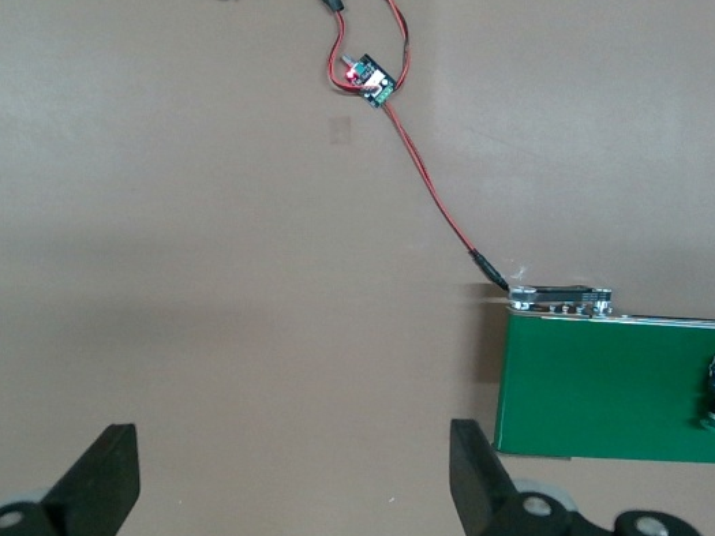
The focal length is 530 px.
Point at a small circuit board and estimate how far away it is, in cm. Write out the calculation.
Location: (367, 74)
Edges: (346, 56), (387, 97)
Apparent size = sqrt((387 - 346)^2 + (97 - 56)^2) = 58 px
Actual size ≈ 6.4 cm
Depth = focal length * actual size / apparent size = 530 * 6.4 / 58 = 58.5 cm
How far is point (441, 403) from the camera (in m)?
0.618
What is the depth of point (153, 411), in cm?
60.9
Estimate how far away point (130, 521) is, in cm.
62.3
